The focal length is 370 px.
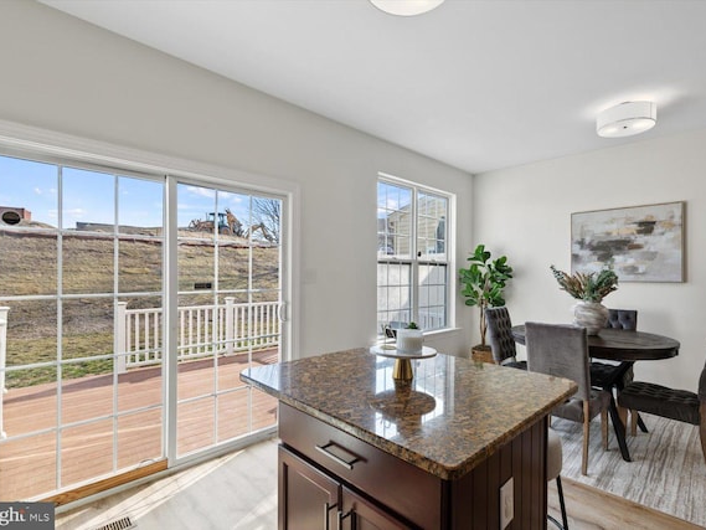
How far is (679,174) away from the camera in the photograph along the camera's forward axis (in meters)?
3.57

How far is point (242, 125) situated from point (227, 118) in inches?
4.8

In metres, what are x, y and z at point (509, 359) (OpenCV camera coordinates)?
(1.57, 0.94, 3.60)

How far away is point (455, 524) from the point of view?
0.88m

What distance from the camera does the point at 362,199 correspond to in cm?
374

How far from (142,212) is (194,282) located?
0.57m

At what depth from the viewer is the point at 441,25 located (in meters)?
2.10

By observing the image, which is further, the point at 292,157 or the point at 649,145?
the point at 649,145

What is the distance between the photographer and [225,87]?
9.02ft

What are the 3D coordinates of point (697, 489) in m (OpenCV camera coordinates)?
(2.18, 1.42, 2.23)

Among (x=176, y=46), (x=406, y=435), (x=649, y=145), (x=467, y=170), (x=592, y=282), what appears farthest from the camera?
(x=467, y=170)

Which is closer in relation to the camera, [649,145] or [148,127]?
[148,127]

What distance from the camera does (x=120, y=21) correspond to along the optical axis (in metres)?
2.16

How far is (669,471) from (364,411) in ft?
8.92

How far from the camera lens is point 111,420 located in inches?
92.5

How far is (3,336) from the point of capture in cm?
202

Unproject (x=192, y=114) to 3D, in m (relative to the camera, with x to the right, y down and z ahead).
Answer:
(-1.11, -1.05, 2.59)

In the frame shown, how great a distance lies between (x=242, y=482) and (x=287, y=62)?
281cm

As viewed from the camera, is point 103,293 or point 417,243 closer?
point 103,293

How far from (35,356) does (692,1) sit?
13.2ft

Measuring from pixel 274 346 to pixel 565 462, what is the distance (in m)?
2.40

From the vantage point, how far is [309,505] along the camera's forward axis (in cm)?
127

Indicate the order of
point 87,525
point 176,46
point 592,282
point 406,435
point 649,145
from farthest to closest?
point 649,145, point 592,282, point 176,46, point 87,525, point 406,435
